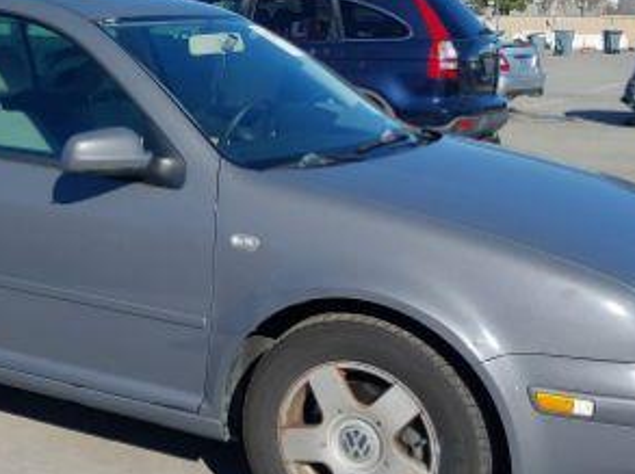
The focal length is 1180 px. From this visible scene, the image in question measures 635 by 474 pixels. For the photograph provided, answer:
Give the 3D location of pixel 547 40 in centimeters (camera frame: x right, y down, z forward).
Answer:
(1000, -866, 5276)

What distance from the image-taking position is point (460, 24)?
10.3 m

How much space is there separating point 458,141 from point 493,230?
48.8 inches

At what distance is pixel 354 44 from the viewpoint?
1025cm

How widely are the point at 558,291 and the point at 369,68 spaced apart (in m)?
6.98

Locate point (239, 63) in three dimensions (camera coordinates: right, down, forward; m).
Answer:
(-0.29, -0.65, 4.38)

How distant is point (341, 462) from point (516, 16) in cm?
6507

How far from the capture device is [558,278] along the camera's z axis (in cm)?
336

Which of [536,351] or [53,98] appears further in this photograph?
[53,98]

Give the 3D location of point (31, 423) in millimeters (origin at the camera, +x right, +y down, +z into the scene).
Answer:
(-1093, 715, 4508)

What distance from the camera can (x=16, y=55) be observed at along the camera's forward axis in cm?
419

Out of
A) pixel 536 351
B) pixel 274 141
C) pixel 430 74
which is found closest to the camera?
pixel 536 351

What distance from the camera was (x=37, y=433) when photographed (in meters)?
4.41

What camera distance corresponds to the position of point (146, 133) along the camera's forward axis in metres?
3.81

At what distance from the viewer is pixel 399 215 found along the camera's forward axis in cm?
352

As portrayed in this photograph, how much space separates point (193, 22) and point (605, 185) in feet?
5.32

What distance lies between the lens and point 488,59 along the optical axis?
410 inches

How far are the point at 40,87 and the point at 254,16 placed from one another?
22.6 feet

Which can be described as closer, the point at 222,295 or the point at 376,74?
the point at 222,295

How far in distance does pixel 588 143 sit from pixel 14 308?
425 inches

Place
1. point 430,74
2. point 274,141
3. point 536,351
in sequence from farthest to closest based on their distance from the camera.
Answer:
point 430,74 > point 274,141 > point 536,351

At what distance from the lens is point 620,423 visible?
10.9ft
